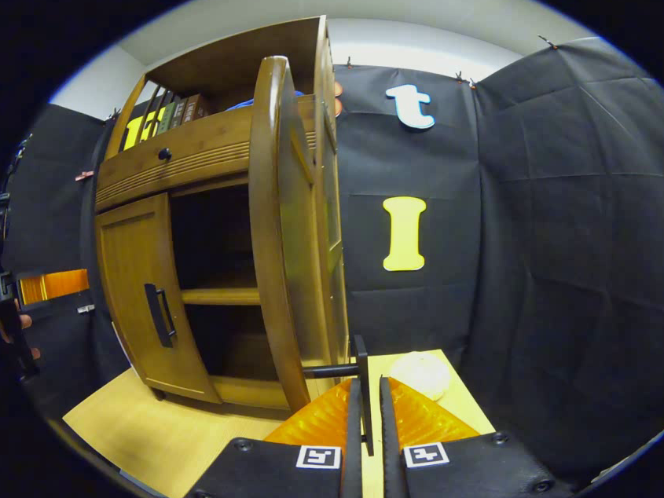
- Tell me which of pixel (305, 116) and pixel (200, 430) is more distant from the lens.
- pixel (200, 430)
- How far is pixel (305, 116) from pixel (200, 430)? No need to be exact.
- 823mm
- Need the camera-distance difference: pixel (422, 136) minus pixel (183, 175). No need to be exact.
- 553mm
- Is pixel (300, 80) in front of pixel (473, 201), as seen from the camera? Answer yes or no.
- yes
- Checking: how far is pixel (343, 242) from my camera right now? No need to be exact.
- 969mm
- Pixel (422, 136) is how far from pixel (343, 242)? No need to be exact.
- 621mm
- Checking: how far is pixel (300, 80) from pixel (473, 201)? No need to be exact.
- 898mm
